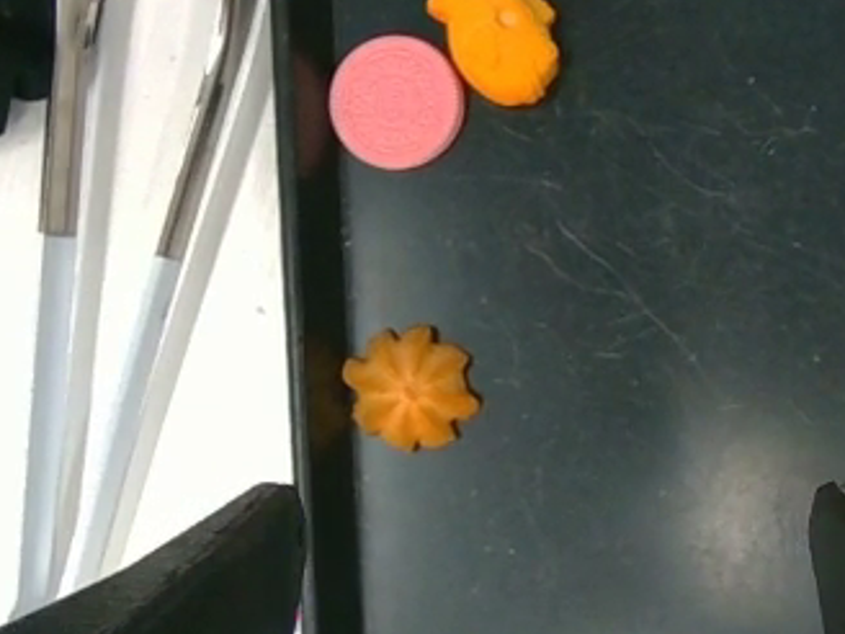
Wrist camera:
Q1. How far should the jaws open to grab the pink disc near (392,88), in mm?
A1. about 45 mm

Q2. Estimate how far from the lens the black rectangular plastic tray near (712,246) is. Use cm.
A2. about 37.8 cm

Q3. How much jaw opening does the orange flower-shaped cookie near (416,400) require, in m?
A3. about 0.037 m

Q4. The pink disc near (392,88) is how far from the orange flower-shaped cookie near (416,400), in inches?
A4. about 4.1 in

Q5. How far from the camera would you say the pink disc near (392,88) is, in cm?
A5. about 37.4 cm

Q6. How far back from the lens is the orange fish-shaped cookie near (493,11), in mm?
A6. about 362 mm

